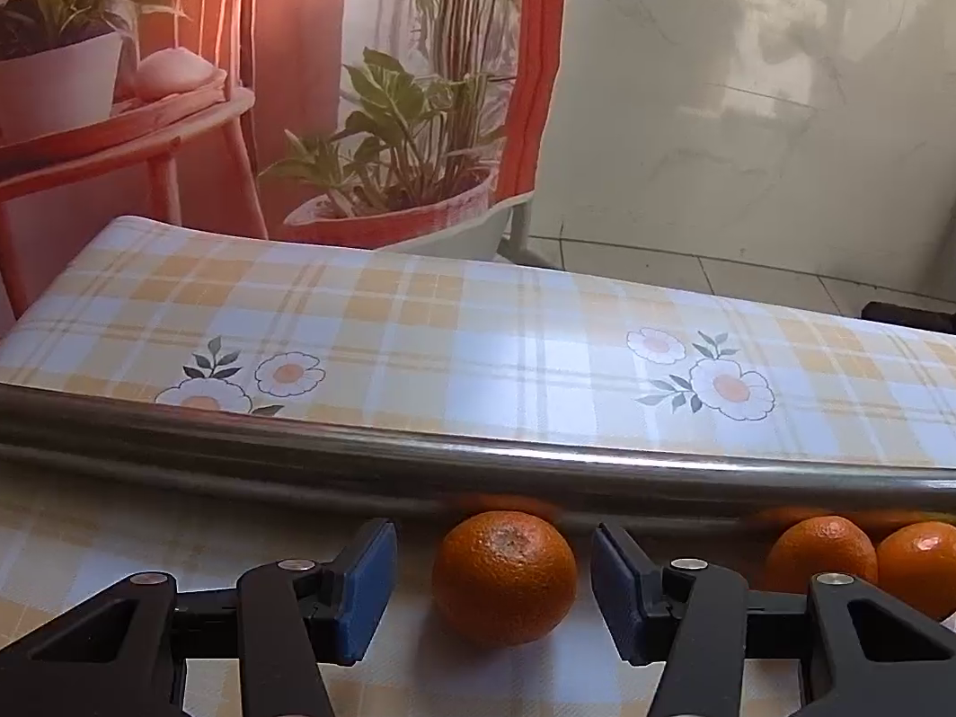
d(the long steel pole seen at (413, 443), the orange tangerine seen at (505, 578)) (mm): 52
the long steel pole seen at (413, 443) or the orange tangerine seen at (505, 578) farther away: long steel pole
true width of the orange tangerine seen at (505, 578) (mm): 38
